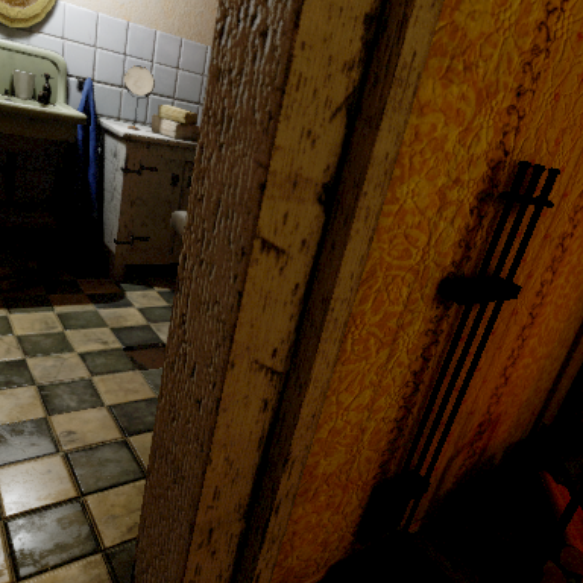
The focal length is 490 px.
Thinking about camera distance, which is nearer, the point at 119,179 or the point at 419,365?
the point at 419,365

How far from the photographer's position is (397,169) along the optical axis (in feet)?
2.81

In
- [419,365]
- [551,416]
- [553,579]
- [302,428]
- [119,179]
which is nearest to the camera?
[302,428]

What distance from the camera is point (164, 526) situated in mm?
1028

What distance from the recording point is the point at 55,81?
2767mm

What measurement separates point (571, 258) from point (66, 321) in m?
2.20

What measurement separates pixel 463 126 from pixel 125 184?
7.49 ft

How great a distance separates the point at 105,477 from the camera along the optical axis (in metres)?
1.55

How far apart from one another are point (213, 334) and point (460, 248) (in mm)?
592

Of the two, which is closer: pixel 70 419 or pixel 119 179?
pixel 70 419

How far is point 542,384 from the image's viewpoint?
178cm

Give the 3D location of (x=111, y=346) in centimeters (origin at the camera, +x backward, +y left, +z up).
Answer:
(-229, 85, -26)

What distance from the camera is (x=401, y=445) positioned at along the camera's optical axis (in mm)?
1311

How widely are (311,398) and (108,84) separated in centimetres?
277

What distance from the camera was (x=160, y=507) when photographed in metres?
1.04

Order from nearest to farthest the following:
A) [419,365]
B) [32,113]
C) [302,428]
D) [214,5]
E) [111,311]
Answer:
[302,428]
[419,365]
[32,113]
[111,311]
[214,5]

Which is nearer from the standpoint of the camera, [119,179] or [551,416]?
[551,416]

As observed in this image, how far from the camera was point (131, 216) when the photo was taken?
2.88 meters

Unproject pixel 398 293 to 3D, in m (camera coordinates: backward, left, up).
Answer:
(-1.01, -0.22, -0.01)

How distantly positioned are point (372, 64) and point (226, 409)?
594 mm

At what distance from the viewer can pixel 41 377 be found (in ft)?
6.42

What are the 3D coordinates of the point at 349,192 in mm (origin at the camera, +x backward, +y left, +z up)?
(-766, -93, 155)

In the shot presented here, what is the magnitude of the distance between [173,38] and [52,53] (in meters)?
0.75
